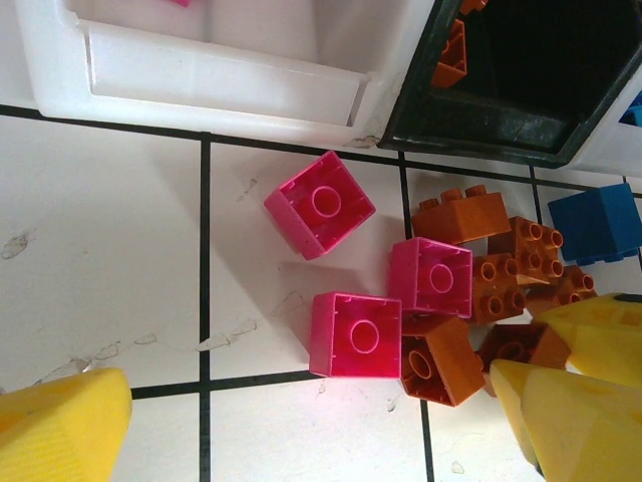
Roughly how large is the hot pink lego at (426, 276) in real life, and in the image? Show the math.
True span ≈ 3.7 cm
Opposite edges: (389, 274), (470, 280)
Span in the image = √((470 − 389)² + (280 − 274)²) = 81 px
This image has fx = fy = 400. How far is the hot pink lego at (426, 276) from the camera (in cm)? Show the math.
Distance = focal length × true span / span in the image = 400 × 3.7 / 81 = 18.3 cm
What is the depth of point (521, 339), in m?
0.189
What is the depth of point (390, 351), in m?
0.158
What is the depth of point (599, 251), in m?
0.226
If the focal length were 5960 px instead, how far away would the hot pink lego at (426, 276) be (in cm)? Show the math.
Distance = focal length × true span / span in the image = 5960 × 3.7 / 81 = 272.2 cm
